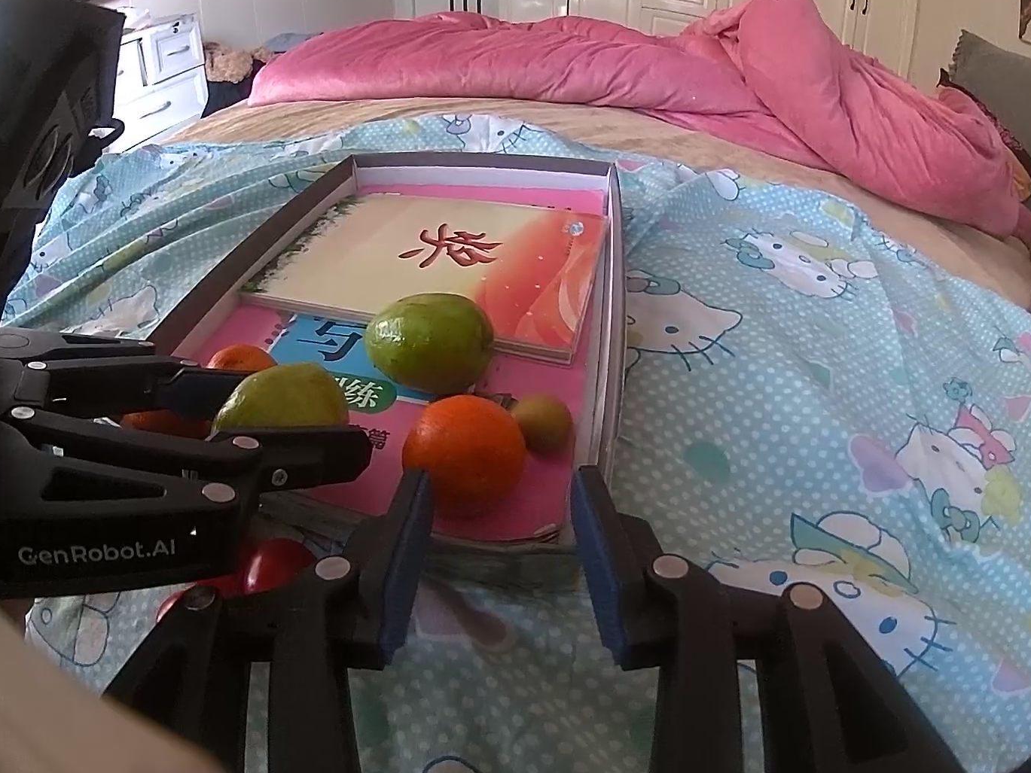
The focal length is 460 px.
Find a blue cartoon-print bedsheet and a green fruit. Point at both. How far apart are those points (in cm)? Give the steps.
Blue cartoon-print bedsheet: pixel (839, 416), depth ~ 16.4 cm
Green fruit: pixel (433, 341), depth ~ 17.8 cm
Gap across the image ~ 17.8 cm
Depth gap = 17.8 - 16.4 = 1.4 cm
Straight-line distance = sqrt(gap across the image**2 + depth gap**2) = sqrt(17.8**2 + 1.4**2) = 17.9 cm
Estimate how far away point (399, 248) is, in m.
0.272
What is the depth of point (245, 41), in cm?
157.7
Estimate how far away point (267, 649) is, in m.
0.061
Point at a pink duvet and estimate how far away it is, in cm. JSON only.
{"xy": [759, 76], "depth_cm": 48.3}
